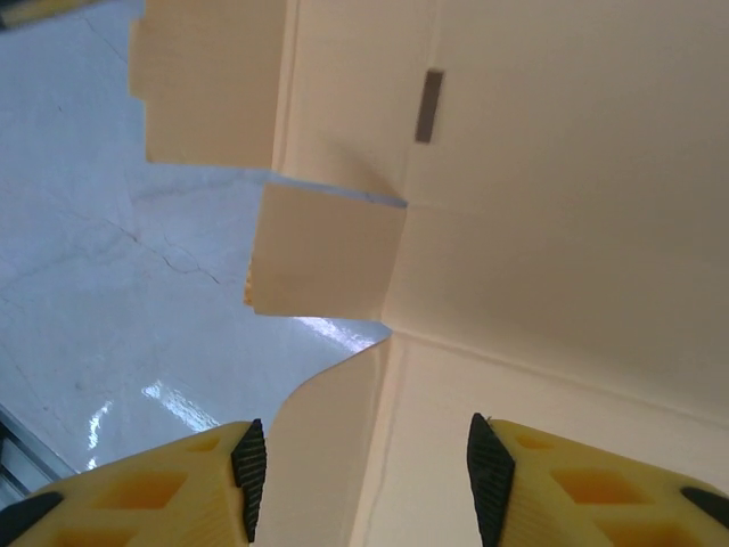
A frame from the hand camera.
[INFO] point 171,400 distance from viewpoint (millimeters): 215
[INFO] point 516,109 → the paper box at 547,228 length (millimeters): 35
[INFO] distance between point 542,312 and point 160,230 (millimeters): 164
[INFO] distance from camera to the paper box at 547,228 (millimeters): 130
